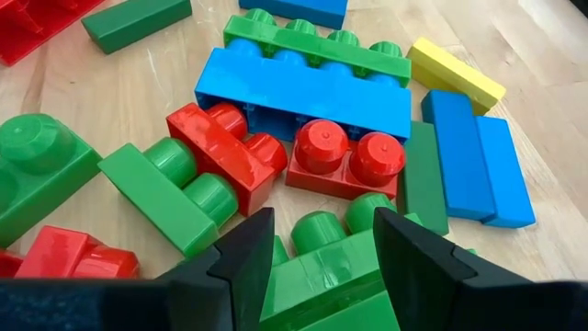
<question>Suppose the green brick at <48, 159> stays put and the red two-stud block at <248, 162> is blown away from it. Would the red two-stud block at <248, 162> drift to the right in the photo?</question>
<answer>Yes</answer>
<question>If tape were laid horizontally from the left edge of the picture, which would it reach only using more tape, the long blue brick at <446, 106> or the green brick at <48, 159>?</question>
<answer>The long blue brick</answer>
<question>As the camera sees it, on which side, left or right, is the long blue brick at <446, 106> free to be touched without a sideways swipe also catching the red two-stud block at <248, 162>?</question>
<answer>Right</answer>
<question>In top-left-origin pixel coordinates, would checking whether the y of the long blue brick at <446, 106> exceeds the y of the green brick at <48, 159> return true?</question>
<answer>No</answer>
